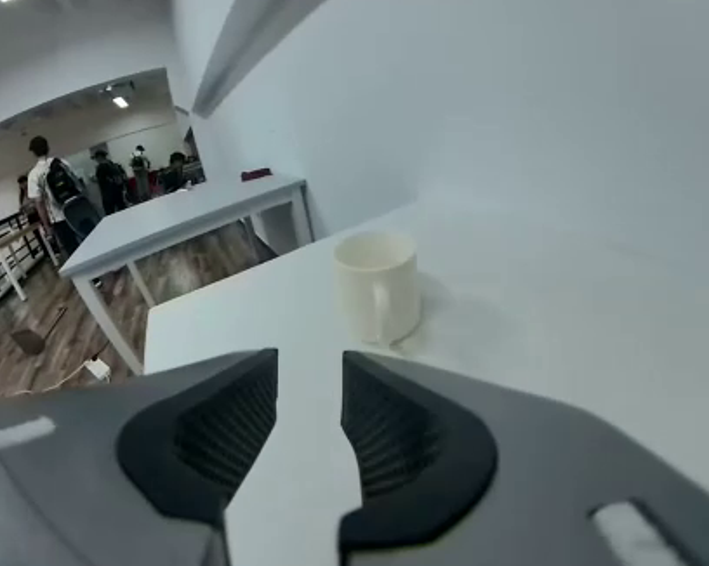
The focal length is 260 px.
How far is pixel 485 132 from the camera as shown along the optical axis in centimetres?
38.5

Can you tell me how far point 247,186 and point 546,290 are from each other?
116.8 cm

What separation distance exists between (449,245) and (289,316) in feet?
0.869

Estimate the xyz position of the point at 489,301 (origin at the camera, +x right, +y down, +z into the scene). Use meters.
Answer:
(0.155, 0.025, 0.298)

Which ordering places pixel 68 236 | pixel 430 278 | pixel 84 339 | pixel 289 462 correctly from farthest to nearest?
pixel 68 236
pixel 84 339
pixel 430 278
pixel 289 462

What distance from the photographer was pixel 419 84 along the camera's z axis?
421 millimetres

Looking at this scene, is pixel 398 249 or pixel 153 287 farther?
pixel 153 287

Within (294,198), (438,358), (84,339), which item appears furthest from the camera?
(84,339)

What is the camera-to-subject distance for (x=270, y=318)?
1.047 feet

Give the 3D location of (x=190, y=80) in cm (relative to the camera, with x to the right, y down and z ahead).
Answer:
(-153.2, -187.8, 168.2)

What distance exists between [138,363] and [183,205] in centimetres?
73.3

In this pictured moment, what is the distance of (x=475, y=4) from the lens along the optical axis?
0.840 ft

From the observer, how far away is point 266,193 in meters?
0.943

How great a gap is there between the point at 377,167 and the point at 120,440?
693 mm

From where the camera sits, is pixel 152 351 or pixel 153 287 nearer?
pixel 152 351

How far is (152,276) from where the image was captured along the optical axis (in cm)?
199.5

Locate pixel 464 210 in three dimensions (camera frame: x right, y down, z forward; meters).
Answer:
(0.224, -0.136, 0.500)

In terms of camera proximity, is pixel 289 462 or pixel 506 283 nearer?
pixel 289 462

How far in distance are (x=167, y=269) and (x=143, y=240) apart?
170.5 cm

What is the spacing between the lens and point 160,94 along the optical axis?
2503mm

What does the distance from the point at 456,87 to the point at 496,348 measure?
42.3 centimetres

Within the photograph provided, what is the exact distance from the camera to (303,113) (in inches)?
30.74

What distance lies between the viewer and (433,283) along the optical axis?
338 mm
